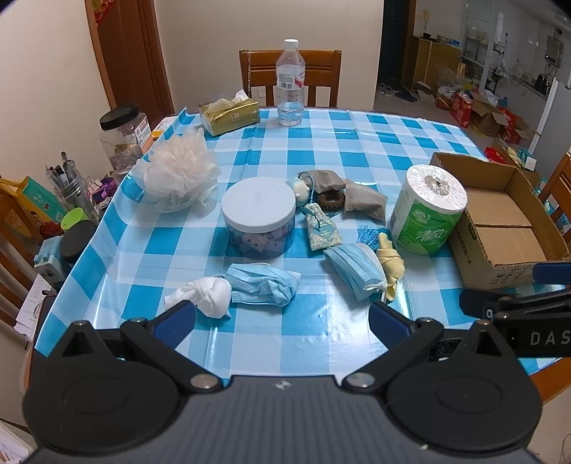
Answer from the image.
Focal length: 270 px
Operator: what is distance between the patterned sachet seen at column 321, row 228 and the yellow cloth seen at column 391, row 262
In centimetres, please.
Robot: Around 10.8 cm, point to point.
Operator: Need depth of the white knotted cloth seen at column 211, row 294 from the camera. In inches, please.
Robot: Roughly 11.2 in.
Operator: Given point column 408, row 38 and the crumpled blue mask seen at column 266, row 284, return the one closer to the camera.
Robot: Closer: the crumpled blue mask seen at column 266, row 284
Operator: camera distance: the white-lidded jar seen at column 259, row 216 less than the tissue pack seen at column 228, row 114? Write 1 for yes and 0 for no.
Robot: 1
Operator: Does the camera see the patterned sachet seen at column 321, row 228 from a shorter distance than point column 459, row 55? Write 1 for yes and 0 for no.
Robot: 1
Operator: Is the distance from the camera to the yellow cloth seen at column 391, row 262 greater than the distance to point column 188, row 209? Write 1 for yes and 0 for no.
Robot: 0
